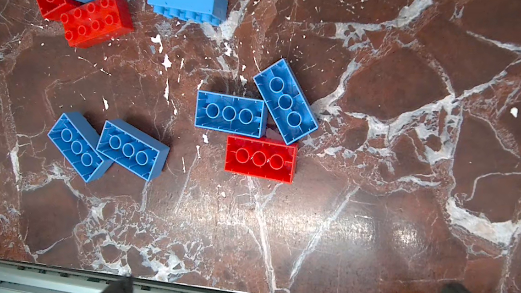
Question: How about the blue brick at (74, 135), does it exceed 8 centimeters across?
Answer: no

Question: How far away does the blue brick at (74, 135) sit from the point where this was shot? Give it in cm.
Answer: 31.9 centimeters

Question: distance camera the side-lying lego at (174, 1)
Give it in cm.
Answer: 27.3 centimeters

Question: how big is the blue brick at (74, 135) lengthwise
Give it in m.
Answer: 0.072 meters

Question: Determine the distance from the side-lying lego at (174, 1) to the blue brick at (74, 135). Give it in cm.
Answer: 17.0 centimeters

